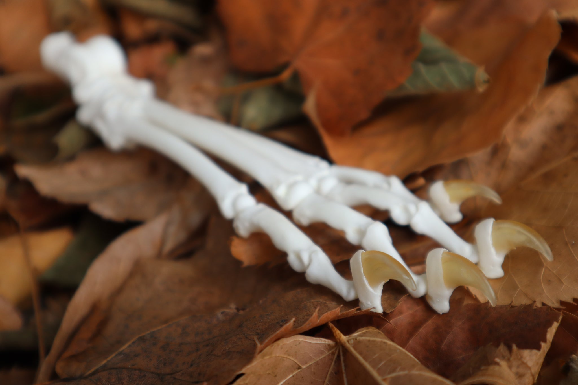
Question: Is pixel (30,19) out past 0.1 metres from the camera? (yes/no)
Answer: yes

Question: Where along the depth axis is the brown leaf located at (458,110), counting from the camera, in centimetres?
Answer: 17.0 centimetres

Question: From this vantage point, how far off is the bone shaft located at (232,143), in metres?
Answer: 0.171 metres

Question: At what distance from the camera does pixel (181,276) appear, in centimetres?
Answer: 16.3 centimetres

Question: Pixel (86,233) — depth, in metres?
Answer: 0.185 metres

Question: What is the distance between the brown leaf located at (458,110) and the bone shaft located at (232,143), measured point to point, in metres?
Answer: 0.069 metres

